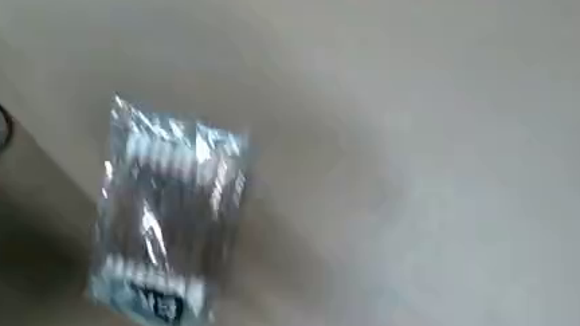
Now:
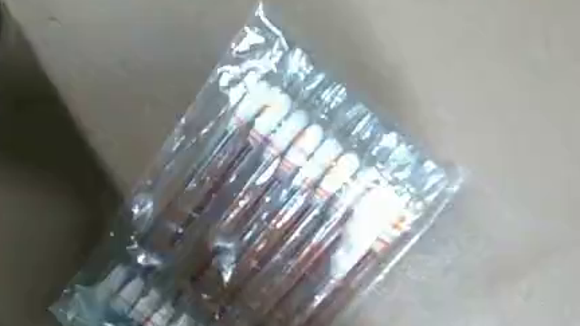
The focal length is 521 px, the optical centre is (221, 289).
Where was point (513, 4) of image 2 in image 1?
[265, 54]
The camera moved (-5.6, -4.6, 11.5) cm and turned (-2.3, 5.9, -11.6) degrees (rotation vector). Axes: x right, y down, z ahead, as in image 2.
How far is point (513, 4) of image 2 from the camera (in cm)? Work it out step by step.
In image 1: (265, 54)
Lens distortion: small
With the camera's turn undone = (265, 54) rotated by (2.3, -5.9, 11.6) degrees = (261, 39)
Shift in x = 261 − 513 = -252 px
Pixels from centre = 261 − 221 = 40 px
Depth = (focal length × move right − pixels from centre × move ahead) ÷ shift = (521 × (-5.6) − 40 × 11.5) ÷ (-252) = (-2917.6 − 460) ÷ (-252) = -3377.6 ÷ (-252) = 13.4 cm
